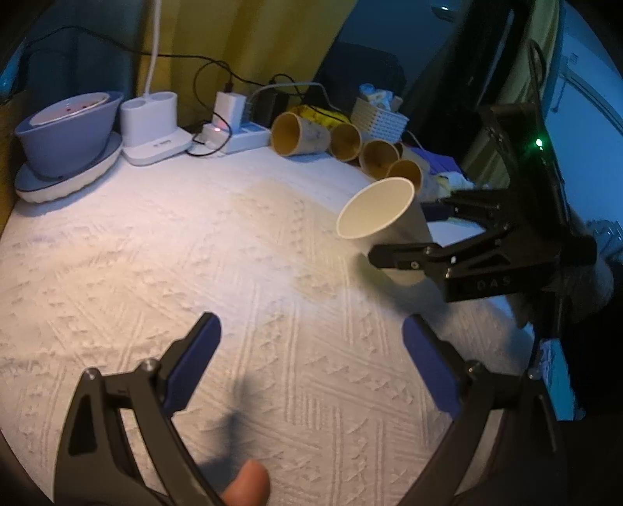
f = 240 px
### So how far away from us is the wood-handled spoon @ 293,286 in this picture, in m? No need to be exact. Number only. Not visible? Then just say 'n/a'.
n/a

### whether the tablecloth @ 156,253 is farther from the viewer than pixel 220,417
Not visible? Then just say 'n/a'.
Yes.

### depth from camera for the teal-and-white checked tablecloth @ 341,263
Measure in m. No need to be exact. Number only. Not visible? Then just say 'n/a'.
n/a

